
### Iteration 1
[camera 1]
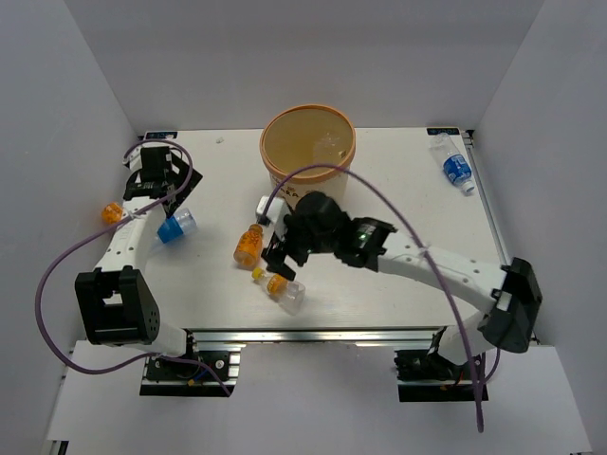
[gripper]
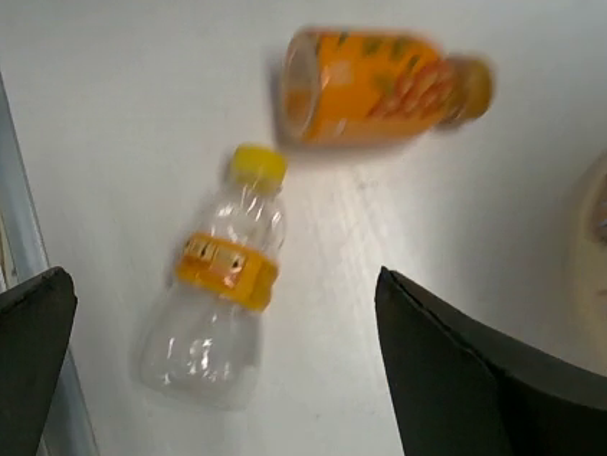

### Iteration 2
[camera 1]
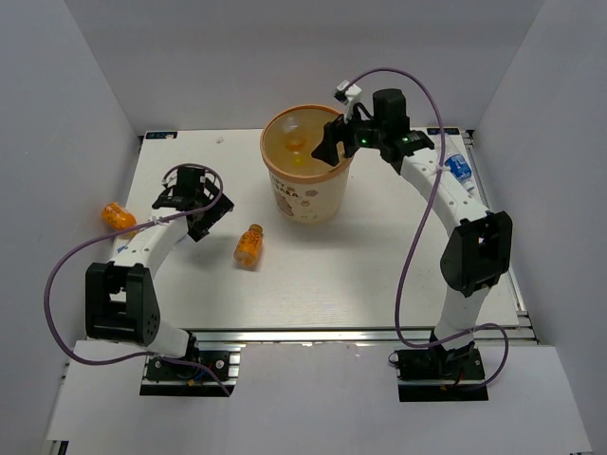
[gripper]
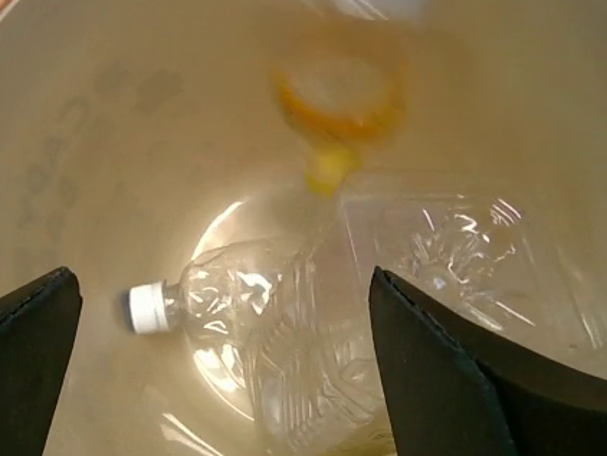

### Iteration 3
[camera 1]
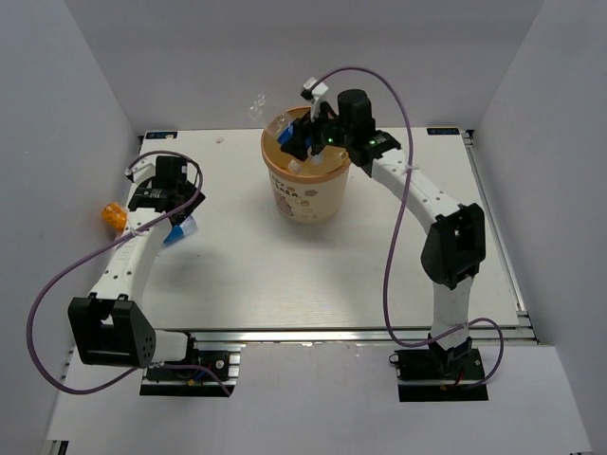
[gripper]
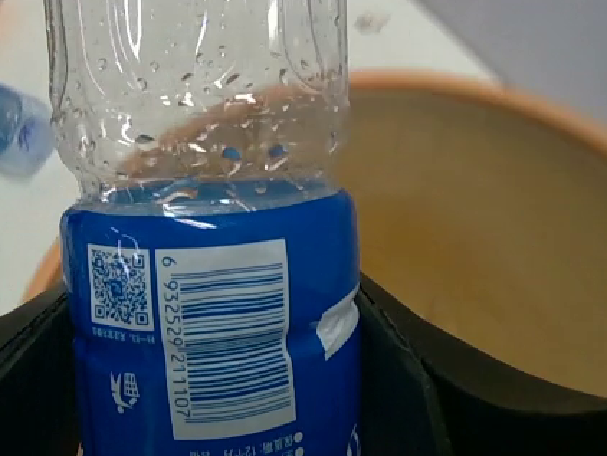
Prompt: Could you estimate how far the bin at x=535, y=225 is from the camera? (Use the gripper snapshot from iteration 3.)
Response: roughly 24.0 cm

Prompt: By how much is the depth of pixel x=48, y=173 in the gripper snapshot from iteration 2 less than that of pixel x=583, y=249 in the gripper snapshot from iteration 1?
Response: 10.7 cm

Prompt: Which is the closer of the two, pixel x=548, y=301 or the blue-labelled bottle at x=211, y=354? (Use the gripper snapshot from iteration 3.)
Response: the blue-labelled bottle at x=211, y=354

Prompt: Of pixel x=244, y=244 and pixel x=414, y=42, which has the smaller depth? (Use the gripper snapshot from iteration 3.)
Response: pixel x=244, y=244

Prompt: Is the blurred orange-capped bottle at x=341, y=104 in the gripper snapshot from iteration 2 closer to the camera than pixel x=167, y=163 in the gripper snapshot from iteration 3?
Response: no

